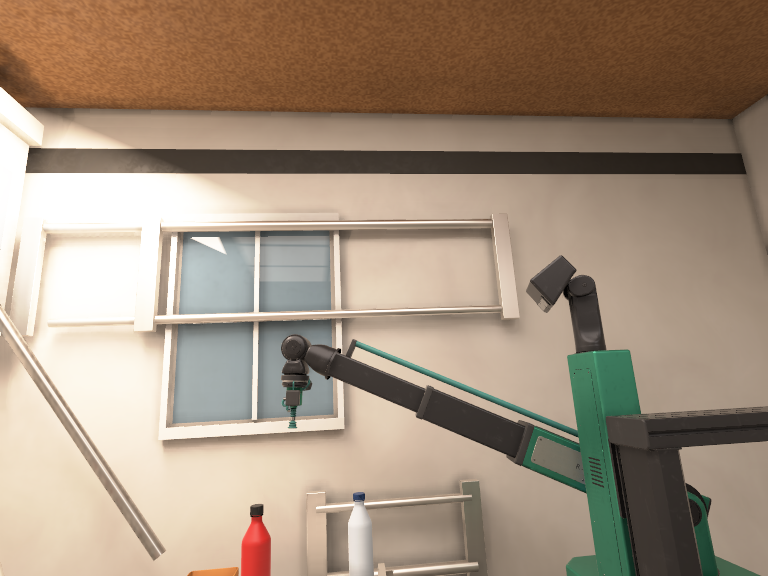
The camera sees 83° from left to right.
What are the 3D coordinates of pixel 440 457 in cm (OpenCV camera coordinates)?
(19.3, 57.8, 148.0)

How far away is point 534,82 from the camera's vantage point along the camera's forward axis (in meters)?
1.63

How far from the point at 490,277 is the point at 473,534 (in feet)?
2.87

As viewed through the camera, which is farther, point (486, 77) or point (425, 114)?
point (425, 114)

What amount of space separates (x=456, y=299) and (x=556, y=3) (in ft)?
3.21

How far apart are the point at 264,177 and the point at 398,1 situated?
0.76 m

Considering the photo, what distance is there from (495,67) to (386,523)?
63.22 inches

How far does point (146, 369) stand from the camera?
1.45 m

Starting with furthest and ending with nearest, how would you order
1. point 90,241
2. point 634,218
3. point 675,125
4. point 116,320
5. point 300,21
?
point 675,125, point 634,218, point 90,241, point 116,320, point 300,21

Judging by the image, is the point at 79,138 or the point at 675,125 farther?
the point at 675,125

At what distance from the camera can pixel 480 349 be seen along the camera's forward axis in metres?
1.58

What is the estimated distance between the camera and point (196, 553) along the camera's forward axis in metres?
1.34

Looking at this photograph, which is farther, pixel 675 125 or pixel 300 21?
pixel 675 125

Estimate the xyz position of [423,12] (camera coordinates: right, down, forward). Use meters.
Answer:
(0.118, -0.826, 1.301)

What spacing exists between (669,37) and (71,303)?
7.232ft

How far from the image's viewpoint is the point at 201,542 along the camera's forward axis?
4.436ft

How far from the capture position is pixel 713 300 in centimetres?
171.7

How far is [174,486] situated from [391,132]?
1.49 metres

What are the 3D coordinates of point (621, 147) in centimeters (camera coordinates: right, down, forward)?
(100.8, -59.6, 184.1)

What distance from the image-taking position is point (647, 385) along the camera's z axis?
161.0 cm

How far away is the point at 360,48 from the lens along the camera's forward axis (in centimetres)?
142.6

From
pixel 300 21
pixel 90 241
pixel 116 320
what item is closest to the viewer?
pixel 300 21

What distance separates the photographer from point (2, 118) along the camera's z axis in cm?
138.8
